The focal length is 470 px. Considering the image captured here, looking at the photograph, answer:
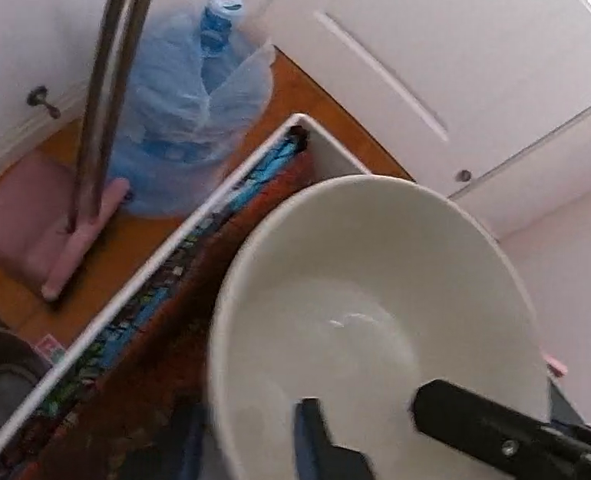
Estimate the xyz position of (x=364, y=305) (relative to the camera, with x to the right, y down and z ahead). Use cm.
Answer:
(2.6, 2.4, 17.2)

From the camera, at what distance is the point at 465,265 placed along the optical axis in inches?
6.38

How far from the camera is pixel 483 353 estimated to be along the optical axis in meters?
0.16

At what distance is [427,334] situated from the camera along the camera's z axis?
17.3 cm

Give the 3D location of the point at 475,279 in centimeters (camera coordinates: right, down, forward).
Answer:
(6.6, 1.2, 16.2)

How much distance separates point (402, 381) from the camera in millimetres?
170

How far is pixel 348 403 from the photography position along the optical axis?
0.16 m

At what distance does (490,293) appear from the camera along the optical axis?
0.528 ft

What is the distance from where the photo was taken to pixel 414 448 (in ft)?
0.53

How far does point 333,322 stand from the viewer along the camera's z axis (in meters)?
0.17

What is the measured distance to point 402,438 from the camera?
162mm
